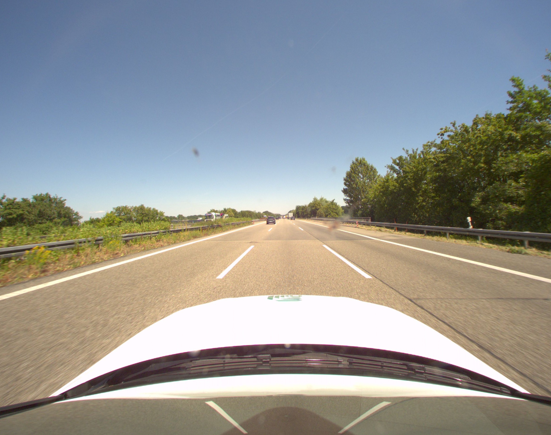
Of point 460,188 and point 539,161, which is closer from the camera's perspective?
point 539,161

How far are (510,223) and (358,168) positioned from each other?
1031 inches

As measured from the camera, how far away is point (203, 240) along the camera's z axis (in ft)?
47.9

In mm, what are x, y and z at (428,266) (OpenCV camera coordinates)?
(4464, 1416, 6070)

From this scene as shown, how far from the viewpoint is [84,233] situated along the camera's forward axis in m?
9.41

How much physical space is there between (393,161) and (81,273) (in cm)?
2549

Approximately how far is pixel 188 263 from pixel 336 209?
74.7 m

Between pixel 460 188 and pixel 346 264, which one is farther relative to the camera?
pixel 460 188

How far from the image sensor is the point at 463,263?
20.9 feet

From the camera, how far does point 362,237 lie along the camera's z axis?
48.6ft

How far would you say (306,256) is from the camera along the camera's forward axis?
320 inches

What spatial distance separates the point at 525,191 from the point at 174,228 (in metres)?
22.2

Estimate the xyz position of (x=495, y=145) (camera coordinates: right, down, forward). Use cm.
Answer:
(1356, -439, 1258)

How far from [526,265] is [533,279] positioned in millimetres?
1706

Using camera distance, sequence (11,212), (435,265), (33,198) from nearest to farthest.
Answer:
(435,265)
(11,212)
(33,198)

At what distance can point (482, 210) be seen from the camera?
12.8 m

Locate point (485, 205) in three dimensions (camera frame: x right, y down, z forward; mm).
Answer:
(12705, -712, 12459)

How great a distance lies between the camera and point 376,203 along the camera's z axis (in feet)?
96.5

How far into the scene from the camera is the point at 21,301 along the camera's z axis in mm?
4219

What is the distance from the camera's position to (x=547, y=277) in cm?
477

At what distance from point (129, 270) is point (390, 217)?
82.5 ft

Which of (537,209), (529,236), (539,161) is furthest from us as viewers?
(537,209)

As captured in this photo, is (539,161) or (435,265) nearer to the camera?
(435,265)
